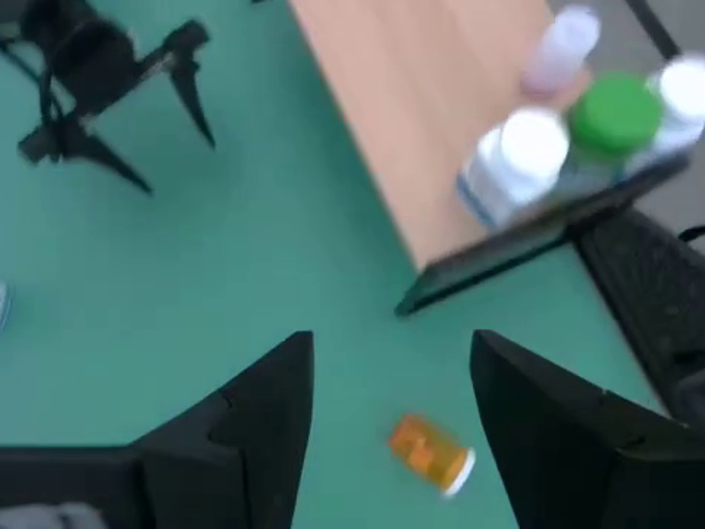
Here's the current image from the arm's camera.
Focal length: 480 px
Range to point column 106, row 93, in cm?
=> The camera is 37.0 centimetres from point column 106, row 93.
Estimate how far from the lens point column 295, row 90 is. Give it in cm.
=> I'd say 52.6 centimetres.
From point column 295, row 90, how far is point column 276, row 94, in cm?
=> They're about 2.2 centimetres apart.
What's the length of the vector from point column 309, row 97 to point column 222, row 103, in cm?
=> That's roughly 9.5 centimetres.
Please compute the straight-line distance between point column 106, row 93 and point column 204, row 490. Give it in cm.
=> Just about 40.1 centimetres.
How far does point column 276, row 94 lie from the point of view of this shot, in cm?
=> The camera is 52.3 centimetres from point column 276, row 94.
